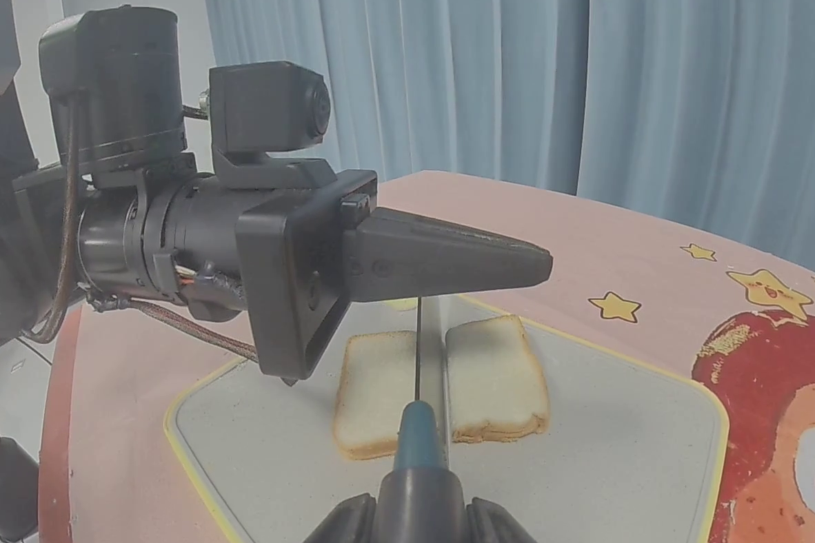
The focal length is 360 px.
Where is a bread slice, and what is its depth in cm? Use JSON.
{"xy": [496, 379], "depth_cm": 17.2}
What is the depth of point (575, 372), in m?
0.183
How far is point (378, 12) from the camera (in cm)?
103.8
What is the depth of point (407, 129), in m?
1.239
